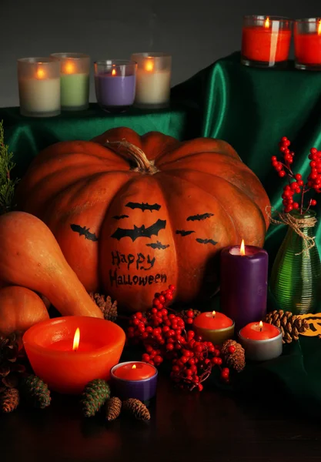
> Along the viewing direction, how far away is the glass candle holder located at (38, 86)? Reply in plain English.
From the lens, the glass candle holder located at (38, 86) is about 135.2 centimetres away.
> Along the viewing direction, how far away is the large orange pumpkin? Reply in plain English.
From the lens, the large orange pumpkin is about 116.4 centimetres away.
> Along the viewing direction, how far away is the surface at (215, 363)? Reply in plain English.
From the lens, the surface at (215, 363) is about 105.6 centimetres away.
